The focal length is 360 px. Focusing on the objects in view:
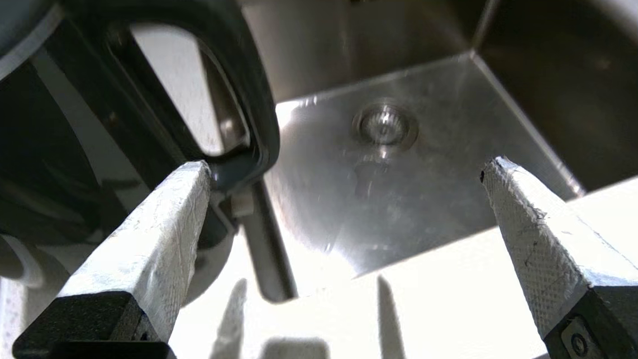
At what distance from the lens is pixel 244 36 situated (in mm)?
164

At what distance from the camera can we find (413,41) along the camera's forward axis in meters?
0.649

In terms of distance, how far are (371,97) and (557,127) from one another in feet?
1.007

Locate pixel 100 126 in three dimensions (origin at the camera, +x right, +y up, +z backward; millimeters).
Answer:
(-92, 22, -152)

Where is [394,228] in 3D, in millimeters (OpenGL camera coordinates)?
(115, -76, -556)

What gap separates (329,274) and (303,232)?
76 millimetres

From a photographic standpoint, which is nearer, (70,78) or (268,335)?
(70,78)

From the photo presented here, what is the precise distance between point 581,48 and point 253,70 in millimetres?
534

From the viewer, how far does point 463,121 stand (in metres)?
0.650

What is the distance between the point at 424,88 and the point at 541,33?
197mm

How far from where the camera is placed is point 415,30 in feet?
2.068

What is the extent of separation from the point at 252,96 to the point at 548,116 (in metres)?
0.575

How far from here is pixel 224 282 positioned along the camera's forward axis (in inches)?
11.67

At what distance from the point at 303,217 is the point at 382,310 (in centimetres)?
29.5

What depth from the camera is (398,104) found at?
0.670 metres

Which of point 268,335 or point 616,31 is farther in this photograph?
point 616,31

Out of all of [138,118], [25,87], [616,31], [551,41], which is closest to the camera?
[25,87]

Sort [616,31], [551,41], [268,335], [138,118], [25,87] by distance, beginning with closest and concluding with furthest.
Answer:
[25,87]
[138,118]
[268,335]
[616,31]
[551,41]

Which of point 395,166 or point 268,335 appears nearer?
point 268,335

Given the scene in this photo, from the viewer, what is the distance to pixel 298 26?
549mm

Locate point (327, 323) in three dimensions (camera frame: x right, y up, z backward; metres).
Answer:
(0.006, -0.112, -0.278)

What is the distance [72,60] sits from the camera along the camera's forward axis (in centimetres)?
13.1

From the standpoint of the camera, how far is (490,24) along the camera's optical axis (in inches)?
25.87
